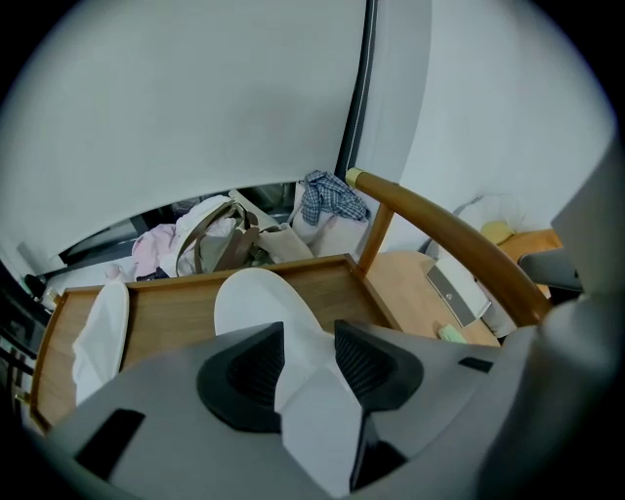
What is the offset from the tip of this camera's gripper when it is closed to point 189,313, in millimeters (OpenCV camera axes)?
(-158, 26, 36)

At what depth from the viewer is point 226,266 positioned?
35.0 centimetres

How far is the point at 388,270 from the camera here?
0.488m

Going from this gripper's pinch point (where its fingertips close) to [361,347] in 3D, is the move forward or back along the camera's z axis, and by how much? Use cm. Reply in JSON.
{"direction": "back", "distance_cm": 4.3}

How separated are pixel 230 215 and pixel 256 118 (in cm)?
32.5

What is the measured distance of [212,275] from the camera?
17.8cm

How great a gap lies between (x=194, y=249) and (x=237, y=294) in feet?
1.172

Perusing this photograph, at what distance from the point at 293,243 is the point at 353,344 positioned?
1.015 ft

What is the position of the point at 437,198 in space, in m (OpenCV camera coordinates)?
(0.519, -0.212, 0.461)

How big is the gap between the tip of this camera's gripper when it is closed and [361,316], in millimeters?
86

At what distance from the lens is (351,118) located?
1.412 ft

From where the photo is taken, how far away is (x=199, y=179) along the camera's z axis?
0.412 meters

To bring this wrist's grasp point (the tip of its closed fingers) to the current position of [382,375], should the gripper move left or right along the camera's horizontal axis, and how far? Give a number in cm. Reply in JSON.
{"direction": "right", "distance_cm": 2.5}

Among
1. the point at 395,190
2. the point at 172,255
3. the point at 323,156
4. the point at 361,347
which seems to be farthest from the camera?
the point at 323,156

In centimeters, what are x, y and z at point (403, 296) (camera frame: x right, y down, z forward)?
(30.2, 14.5, 41.1)

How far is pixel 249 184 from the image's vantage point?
1.662 feet

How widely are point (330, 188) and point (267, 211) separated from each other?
1.408 ft

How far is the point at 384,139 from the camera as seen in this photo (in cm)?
36.0

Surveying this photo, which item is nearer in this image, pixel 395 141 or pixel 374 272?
pixel 395 141

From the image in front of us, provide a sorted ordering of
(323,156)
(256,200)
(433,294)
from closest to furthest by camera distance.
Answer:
(433,294), (323,156), (256,200)

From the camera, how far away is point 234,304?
13.1 cm

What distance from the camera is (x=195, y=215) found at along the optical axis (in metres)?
0.408

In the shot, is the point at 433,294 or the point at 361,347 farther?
the point at 433,294

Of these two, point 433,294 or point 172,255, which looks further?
point 433,294

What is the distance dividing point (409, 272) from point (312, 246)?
1.255ft

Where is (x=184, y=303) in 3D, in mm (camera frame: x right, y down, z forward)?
(-166, 69, 153)
